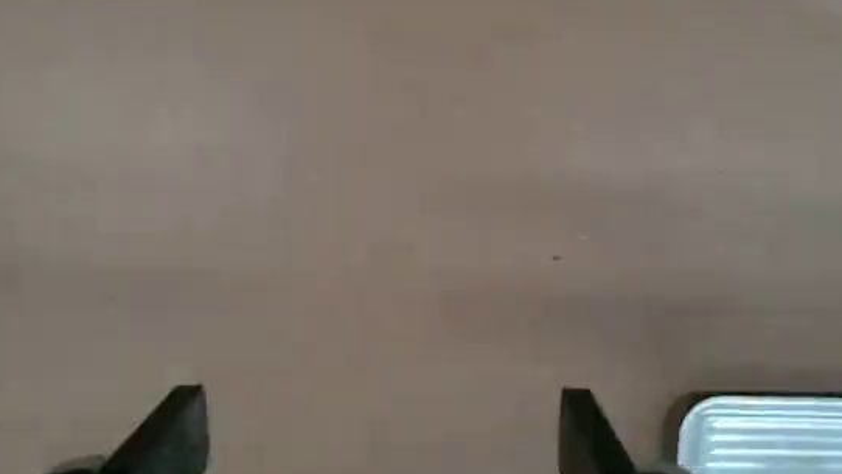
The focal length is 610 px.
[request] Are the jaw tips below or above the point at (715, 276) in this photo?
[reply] below
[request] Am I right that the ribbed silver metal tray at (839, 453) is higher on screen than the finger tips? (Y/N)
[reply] N
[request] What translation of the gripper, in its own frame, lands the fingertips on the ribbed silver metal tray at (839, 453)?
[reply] 12.1 inches right, 6.5 inches down and 10.2 inches forward
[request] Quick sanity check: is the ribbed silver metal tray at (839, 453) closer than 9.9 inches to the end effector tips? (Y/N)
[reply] N
